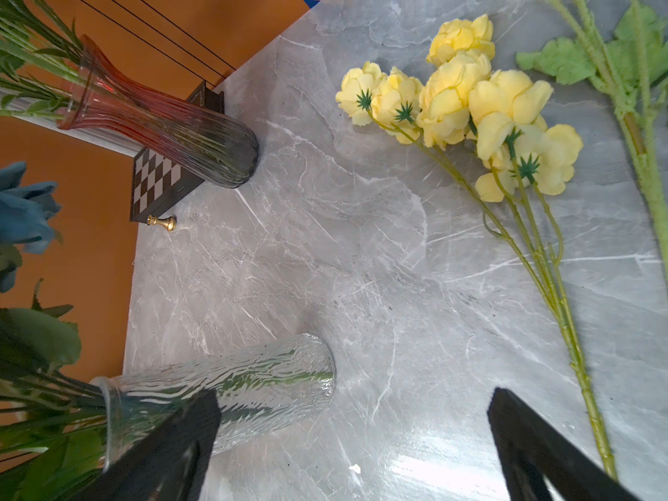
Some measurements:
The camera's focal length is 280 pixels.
(1) Does aligning the hand with the red-tinted ribbed vase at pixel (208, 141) involve moving right? True or false?
Solution: false
(2) Estimate how far the yellow bloom at pixel (461, 35) sits to the left or right of the gripper tips.
Solution: 9.2 cm right.
(3) What's the remaining forward stroke to the red-tinted ribbed vase?
Solution: 35.8 cm or so.
(4) Where does the yellow bloom at pixel (461, 35) lie vertically with respect to the gripper's line of approach, according to the wrist camera?
Solution: Target offset 13.1 cm up.
(5) How far vertically does the red-tinted ribbed vase sit from the gripper's forward line, in the gripper's own frame?
Solution: 3.1 cm up relative to the gripper axis.
